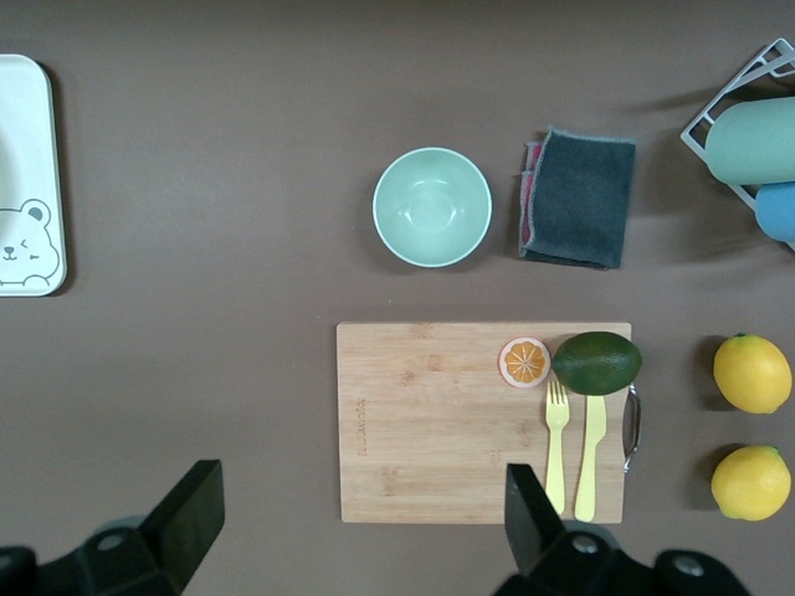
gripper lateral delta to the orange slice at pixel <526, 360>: 15.3 cm to the right
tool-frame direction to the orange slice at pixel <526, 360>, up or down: down
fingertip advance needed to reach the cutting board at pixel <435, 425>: 37.2 cm
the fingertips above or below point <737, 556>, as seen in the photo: above
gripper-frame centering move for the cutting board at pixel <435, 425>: 5.4 cm to the right, 12.7 cm down
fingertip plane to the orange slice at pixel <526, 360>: 36.4 cm
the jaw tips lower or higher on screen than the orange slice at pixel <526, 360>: lower
